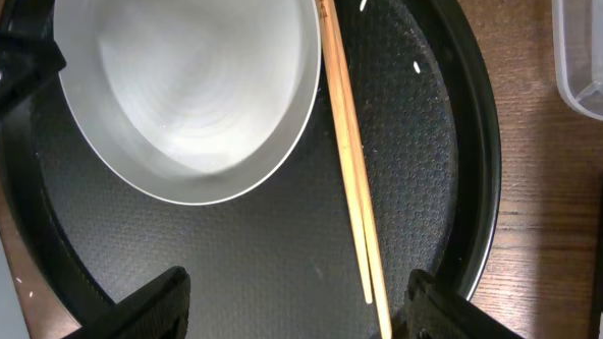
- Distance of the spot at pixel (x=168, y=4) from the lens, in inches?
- Approx. 8.3 inches
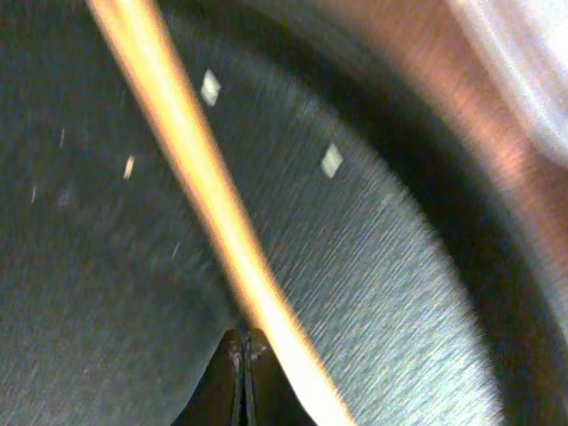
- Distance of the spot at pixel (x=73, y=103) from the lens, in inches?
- Approx. 4.3 inches
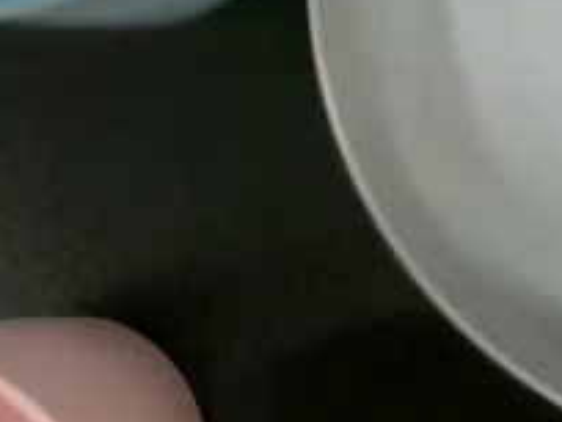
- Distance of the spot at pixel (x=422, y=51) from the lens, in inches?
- Approx. 7.2 inches
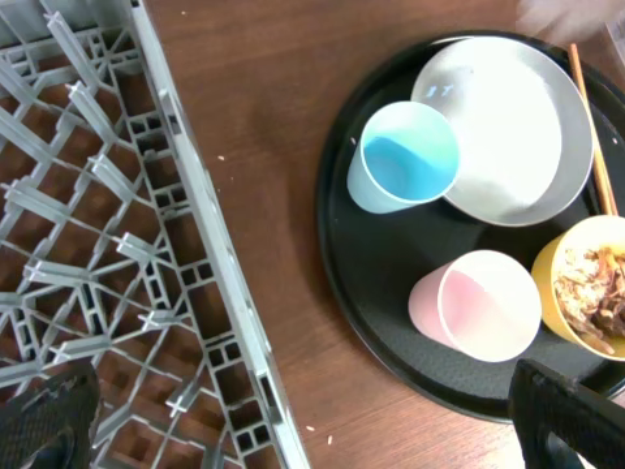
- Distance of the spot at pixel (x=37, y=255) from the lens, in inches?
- Approx. 12.7 inches
